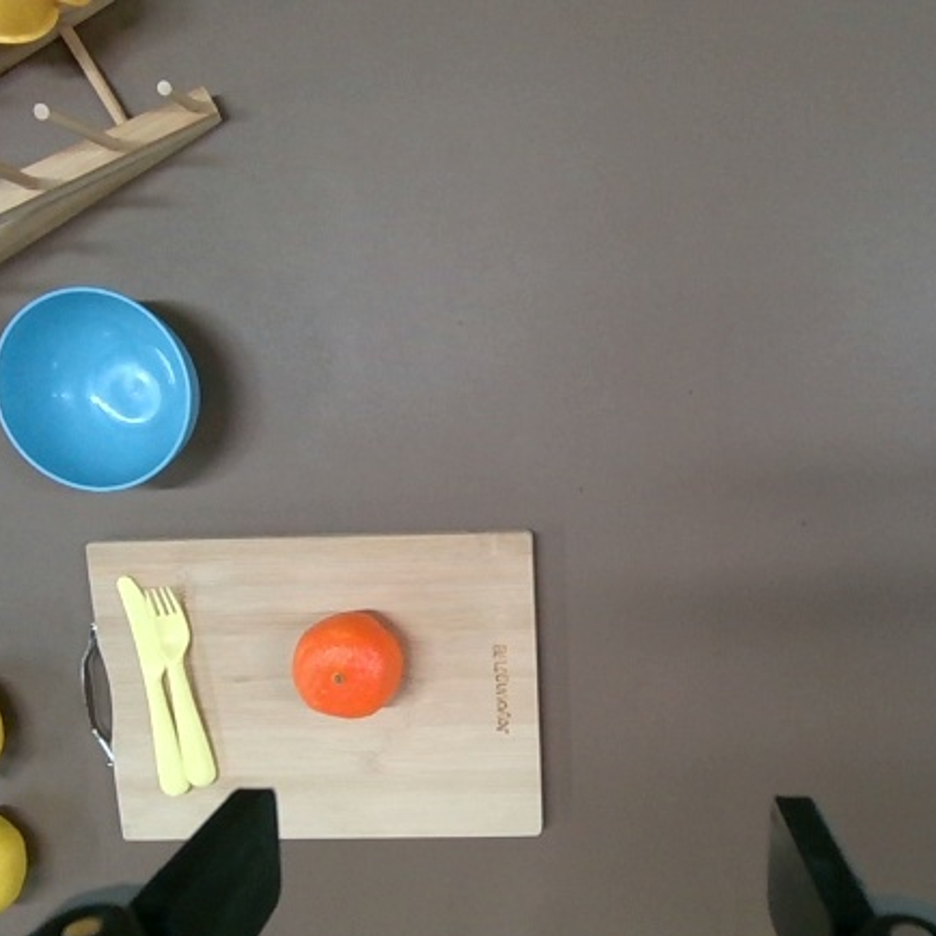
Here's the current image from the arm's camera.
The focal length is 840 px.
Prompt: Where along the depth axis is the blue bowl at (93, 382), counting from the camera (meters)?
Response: approx. 0.590 meters

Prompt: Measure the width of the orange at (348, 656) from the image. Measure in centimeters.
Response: approx. 7.6 centimeters

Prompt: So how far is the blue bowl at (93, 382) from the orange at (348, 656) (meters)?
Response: approx. 0.269 meters

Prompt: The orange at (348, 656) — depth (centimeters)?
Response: approx. 56.8 centimeters

